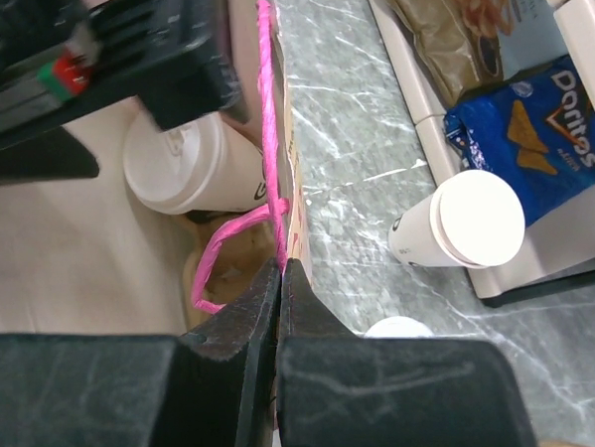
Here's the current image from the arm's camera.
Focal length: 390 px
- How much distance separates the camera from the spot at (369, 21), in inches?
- Looks like 20.7 inches.
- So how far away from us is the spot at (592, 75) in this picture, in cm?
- The depth is 29.3 centimetres.
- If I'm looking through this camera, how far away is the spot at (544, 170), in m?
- Roughly 0.470 metres.
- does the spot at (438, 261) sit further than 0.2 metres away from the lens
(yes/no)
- Yes.
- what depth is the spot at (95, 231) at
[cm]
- Roughly 24.5 centimetres from the viewpoint.
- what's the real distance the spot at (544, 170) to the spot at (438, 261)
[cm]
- About 21.2 centimetres apart.
